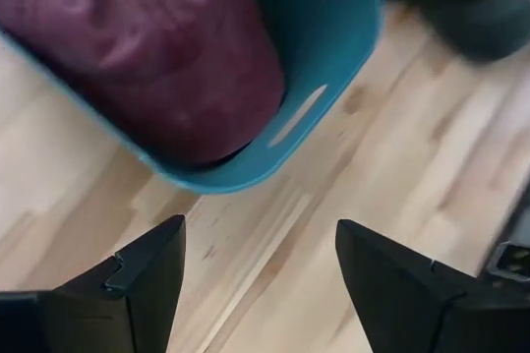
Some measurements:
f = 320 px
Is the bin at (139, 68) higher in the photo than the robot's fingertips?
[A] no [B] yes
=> [B] yes
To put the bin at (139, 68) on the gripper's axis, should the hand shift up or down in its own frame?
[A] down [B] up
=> [B] up
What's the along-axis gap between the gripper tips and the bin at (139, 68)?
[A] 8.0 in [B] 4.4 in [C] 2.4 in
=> [B] 4.4 in
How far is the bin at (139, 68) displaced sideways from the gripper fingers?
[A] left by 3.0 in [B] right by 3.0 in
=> [A] left by 3.0 in
